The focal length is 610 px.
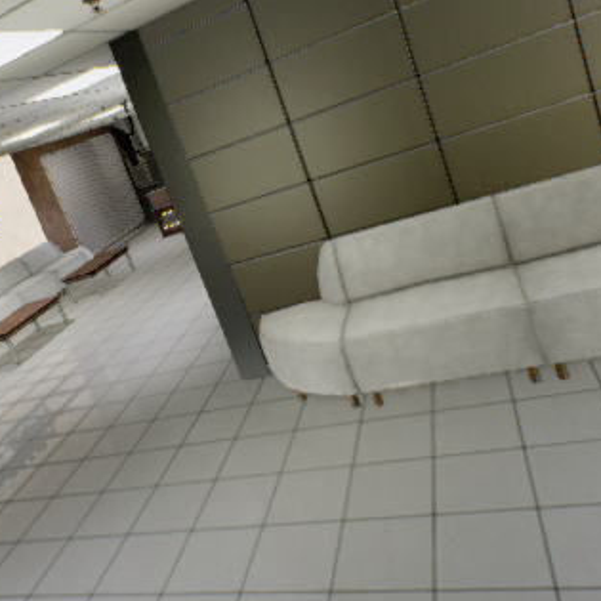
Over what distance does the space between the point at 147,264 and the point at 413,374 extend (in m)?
9.08

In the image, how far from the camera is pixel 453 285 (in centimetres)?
470

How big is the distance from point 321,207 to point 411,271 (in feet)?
2.86

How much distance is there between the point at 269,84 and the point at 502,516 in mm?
3311

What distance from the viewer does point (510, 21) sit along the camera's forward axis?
4342 mm

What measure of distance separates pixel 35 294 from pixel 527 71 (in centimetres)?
1000

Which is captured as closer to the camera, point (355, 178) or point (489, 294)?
point (489, 294)

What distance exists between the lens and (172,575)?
12.1ft

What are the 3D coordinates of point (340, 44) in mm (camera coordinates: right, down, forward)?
(281, -1930, 4555)

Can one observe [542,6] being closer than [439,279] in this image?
Yes

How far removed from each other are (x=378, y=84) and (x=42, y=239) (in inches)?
435

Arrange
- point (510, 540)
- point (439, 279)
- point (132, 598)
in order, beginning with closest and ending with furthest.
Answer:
point (510, 540)
point (132, 598)
point (439, 279)

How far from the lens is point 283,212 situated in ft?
16.9

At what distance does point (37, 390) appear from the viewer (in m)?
7.44

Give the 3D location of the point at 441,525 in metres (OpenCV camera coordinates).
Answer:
(0.69, 1.15, 3.51)

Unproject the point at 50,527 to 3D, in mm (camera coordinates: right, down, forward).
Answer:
(-1893, 1700, 4501)

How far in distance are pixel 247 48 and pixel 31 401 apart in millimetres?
4968

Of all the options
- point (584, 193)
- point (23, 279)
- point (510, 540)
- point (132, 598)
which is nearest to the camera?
point (510, 540)

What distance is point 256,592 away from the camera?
341 cm

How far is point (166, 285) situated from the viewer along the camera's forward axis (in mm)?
10320

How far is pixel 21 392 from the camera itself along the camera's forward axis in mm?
7561

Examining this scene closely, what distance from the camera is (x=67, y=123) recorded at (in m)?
11.0

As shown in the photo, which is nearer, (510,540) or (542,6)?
(510,540)
